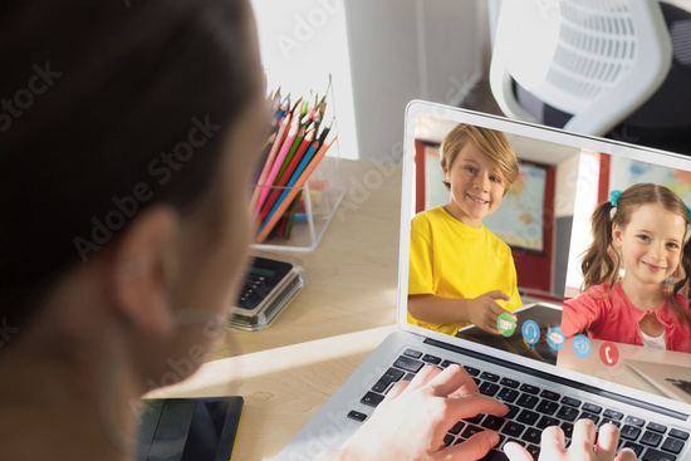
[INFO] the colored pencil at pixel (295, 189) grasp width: 0.6 centimeters
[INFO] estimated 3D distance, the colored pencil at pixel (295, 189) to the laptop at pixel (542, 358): 35.4 centimeters
